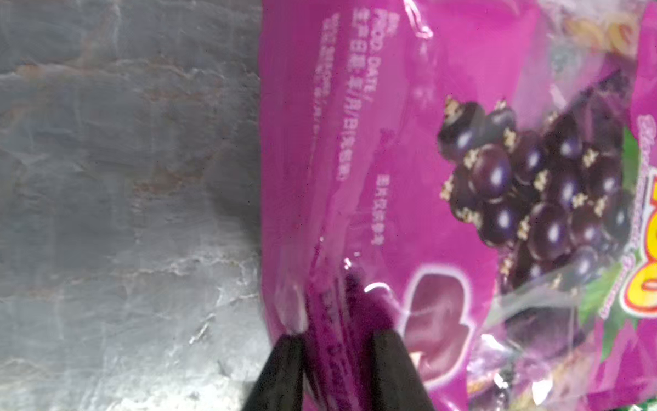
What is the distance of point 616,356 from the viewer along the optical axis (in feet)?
0.467

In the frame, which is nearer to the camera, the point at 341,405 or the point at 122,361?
the point at 341,405

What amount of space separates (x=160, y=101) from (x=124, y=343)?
0.238 ft

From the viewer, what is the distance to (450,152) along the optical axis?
0.093m

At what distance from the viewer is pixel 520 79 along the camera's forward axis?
98 mm

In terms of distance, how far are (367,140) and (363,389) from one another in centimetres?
5.3

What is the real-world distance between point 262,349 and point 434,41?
115 millimetres

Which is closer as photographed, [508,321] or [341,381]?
[341,381]

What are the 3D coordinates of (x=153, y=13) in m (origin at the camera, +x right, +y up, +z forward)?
(-0.054, 0.055, 0.107)

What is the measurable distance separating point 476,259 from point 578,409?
0.075m

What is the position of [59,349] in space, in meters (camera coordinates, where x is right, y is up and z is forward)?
(-0.079, -0.039, 0.117)

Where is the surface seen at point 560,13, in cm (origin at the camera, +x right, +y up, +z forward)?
(6.8, 5.3, 10.0)

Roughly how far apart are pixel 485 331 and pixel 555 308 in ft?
0.100

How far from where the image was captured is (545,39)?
10.0 centimetres

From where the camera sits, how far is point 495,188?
10.1 centimetres

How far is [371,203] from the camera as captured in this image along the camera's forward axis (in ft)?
0.275

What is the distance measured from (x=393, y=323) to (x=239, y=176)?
0.224ft

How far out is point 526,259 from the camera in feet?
0.365

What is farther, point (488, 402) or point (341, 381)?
point (488, 402)

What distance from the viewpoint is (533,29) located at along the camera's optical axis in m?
0.097

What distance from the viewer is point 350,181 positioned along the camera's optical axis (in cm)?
7.9
